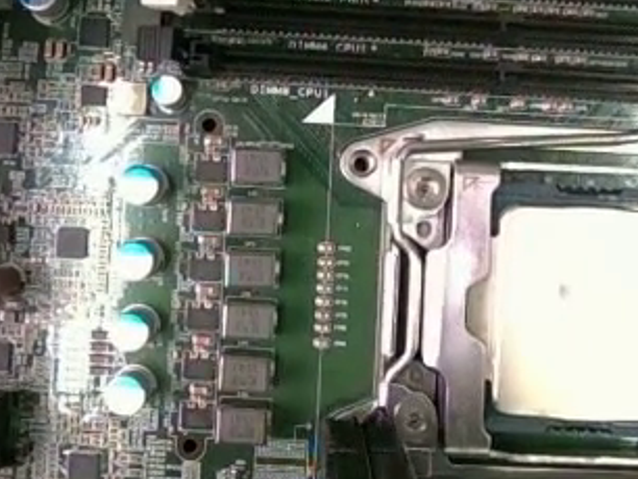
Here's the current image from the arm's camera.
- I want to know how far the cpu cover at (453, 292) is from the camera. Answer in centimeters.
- I'd say 16.6 centimeters.
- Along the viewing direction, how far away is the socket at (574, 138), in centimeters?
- I'd estimate 17.0 centimeters.
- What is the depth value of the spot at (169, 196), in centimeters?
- It's about 17.1 centimeters away.
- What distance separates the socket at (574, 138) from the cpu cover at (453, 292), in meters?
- Somewhere around 0.041 meters.
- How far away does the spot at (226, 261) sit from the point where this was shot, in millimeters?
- 166 millimeters.
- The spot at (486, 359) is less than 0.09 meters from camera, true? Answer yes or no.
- No.
